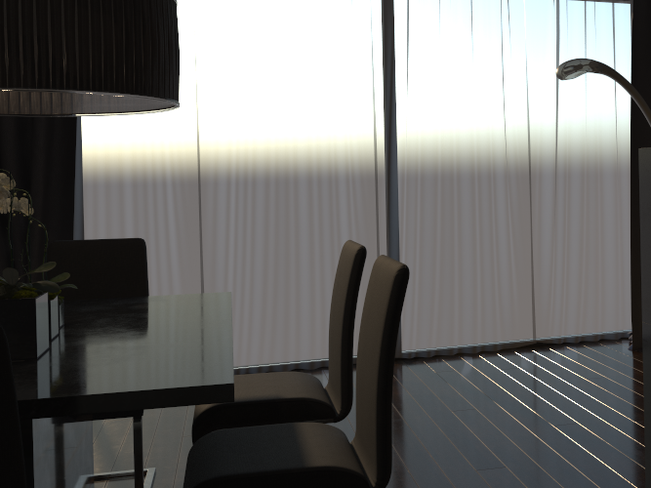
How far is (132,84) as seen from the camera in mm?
2323

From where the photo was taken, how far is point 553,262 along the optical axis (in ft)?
19.2

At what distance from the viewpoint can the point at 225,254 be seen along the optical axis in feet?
17.5

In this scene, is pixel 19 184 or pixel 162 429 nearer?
pixel 162 429

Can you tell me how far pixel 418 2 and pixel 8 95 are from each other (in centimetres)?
366

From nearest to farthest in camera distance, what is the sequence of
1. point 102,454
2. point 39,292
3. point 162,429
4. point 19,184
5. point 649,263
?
point 39,292 < point 649,263 < point 102,454 < point 162,429 < point 19,184

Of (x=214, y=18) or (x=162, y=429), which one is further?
(x=214, y=18)

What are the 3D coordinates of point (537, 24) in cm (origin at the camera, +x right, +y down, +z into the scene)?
(145, -151, 571)

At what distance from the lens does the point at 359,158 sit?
18.1ft

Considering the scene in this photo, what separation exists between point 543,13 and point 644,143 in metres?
1.15

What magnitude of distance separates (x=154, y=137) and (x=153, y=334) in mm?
2923

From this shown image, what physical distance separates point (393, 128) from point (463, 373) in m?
1.63

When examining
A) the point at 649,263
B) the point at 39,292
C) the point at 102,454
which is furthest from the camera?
the point at 102,454

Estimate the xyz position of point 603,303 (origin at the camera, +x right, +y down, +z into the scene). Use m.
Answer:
(1.98, 0.43, 5.98)

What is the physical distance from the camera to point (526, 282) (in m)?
5.82

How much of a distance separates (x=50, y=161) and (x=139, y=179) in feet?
1.61

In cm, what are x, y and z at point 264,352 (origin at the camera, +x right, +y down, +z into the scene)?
(-36, 66, 546)

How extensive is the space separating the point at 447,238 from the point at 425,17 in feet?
4.86

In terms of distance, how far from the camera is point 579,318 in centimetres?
589

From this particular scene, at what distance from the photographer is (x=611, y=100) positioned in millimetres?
5824

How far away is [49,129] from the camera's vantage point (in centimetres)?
501

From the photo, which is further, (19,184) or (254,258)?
(254,258)

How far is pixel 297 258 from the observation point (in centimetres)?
552
